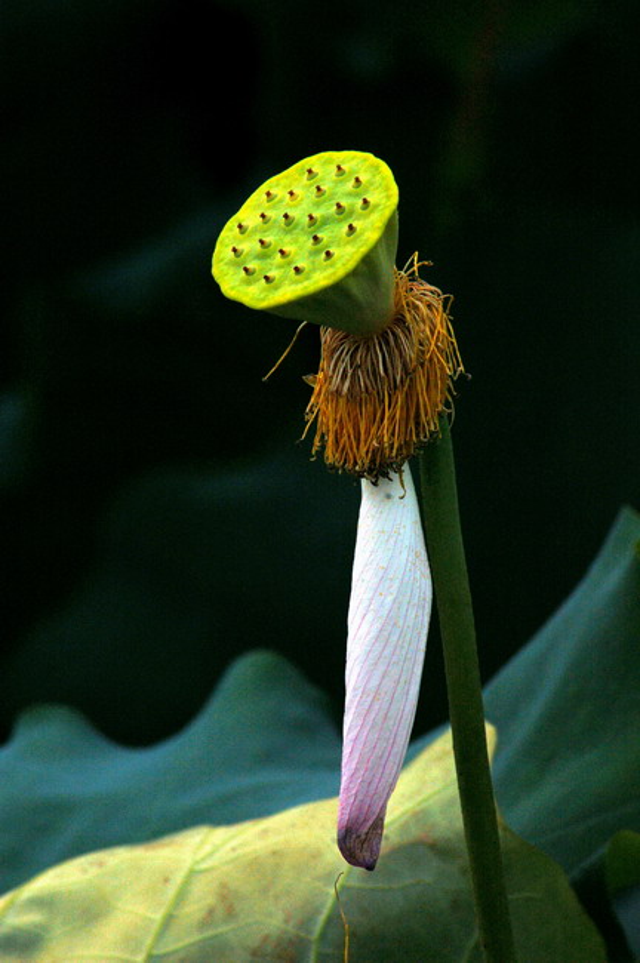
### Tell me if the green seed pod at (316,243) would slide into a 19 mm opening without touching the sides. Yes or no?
No

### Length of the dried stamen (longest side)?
50 mm

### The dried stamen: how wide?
35 mm

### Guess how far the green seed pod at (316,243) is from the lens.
451 mm

